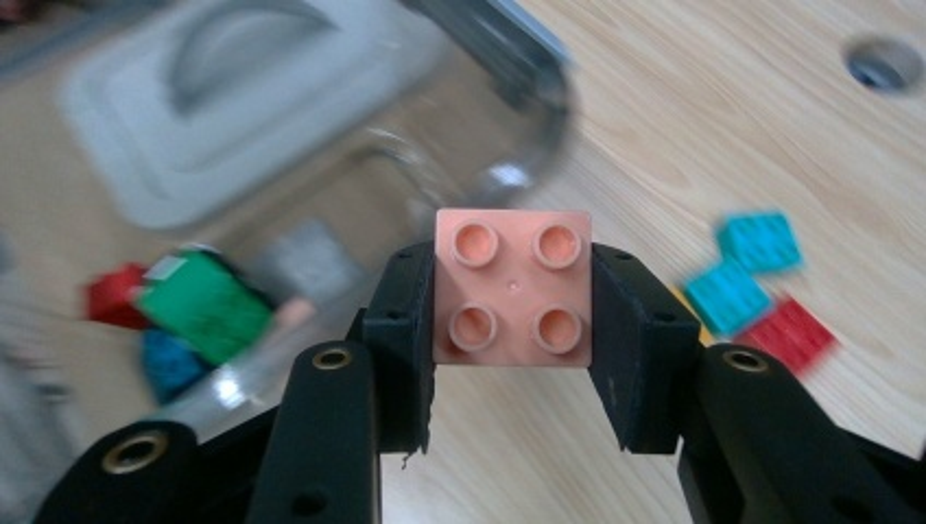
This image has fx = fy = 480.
Query: If a sheet slid horizontally across the camera's lens and covered the red block near (789, 332) before the pink block near (512, 267), which side did it come in from, right or left?
Result: Right
Query: For a viewer looking at a mirror reflection of this photo, which item sits on the right-hand side, the red block near (789, 332) or the pink block near (512, 267)?
Result: The pink block
